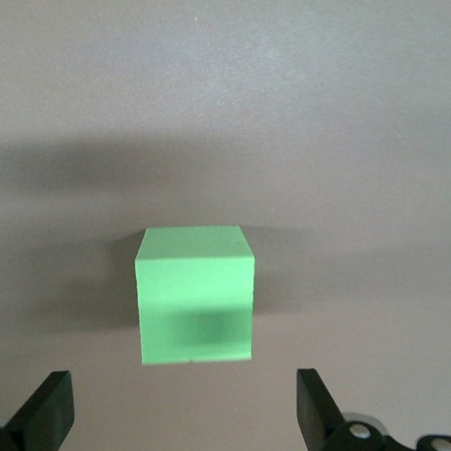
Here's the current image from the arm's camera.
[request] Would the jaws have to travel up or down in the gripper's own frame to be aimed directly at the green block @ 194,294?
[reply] up
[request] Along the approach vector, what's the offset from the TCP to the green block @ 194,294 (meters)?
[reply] 0.024 m
